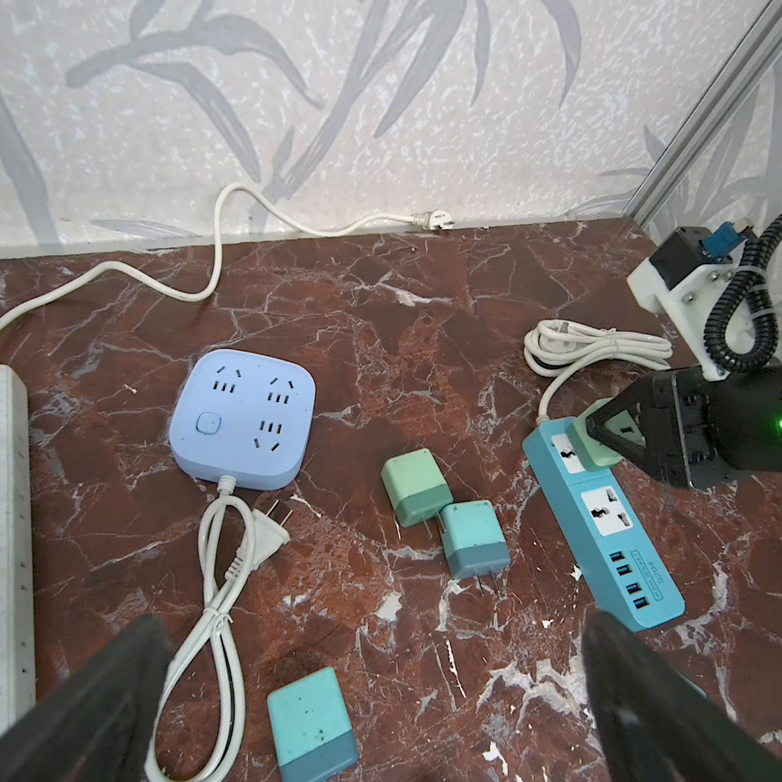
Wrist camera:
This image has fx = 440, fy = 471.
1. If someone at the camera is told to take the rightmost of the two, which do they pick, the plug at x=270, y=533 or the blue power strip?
The blue power strip.
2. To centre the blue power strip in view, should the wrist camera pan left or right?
Right.
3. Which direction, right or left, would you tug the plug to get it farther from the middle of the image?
Left.
